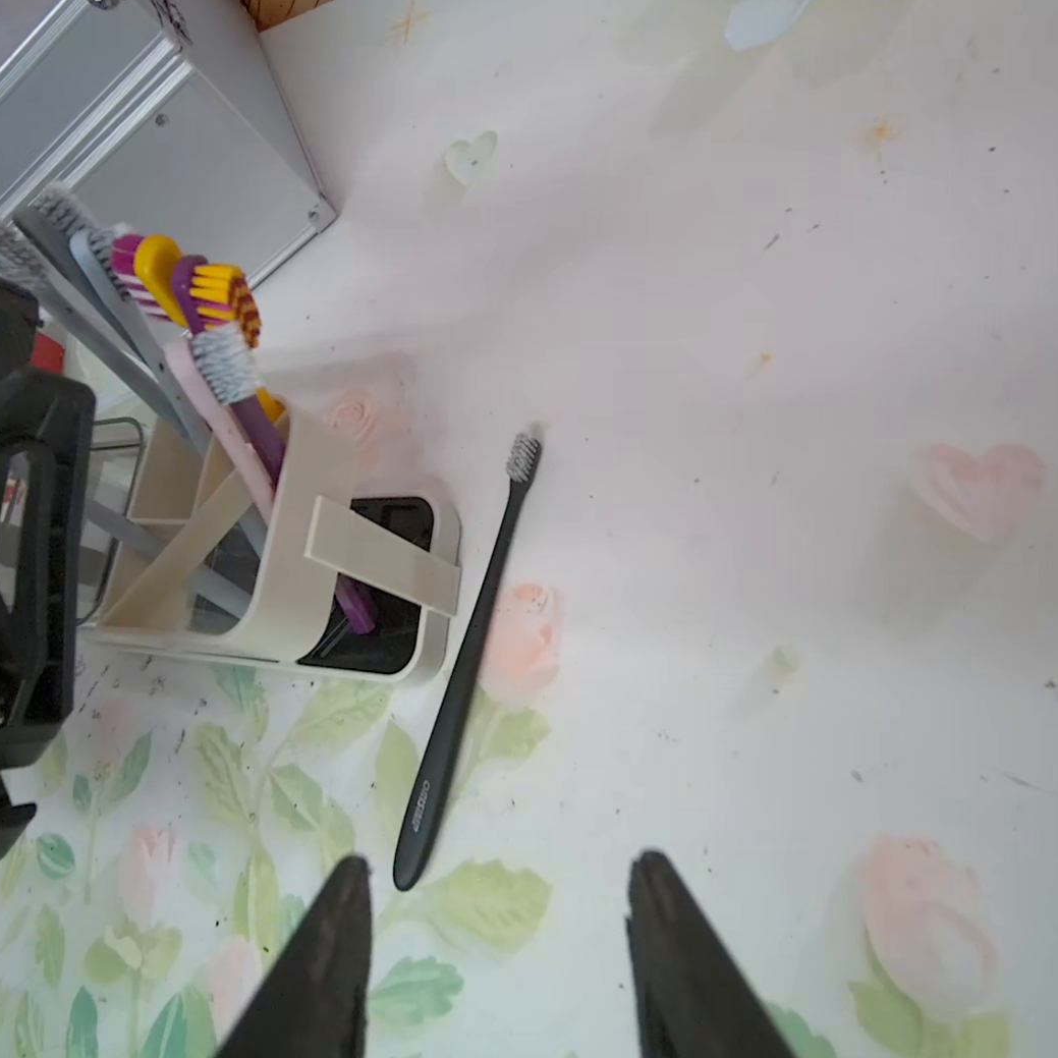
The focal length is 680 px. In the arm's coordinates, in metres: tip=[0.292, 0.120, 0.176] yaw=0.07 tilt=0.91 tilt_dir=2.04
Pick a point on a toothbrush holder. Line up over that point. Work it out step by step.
Toothbrush holder: at (315, 471)
Spot straight below the gripper: (719, 809)
Error right in the picture ≈ -0.107 m
Error up in the picture ≈ 0.100 m
Picture right, in the arm's axes = (cos(yaw), sin(yaw)) = (cos(0.07), sin(0.07)) = (0.998, 0.070)
Picture up, in the arm's axes = (-sin(yaw), cos(yaw)) = (-0.070, 0.998)
Move = error right * picture right + error up * picture up = -0.107 * (0.998, 0.070) + 0.100 * (-0.070, 0.998) = (-0.114, 0.092) m
Target = tip + move = (0.292, 0.120) + (-0.114, 0.092) = (0.178, 0.212) m
Length of the move = sqrt((-0.114)^2 + 0.092^2) = 0.146 m
Lined up already (within 0.02 m)? 0.146 >= 0.02, so no
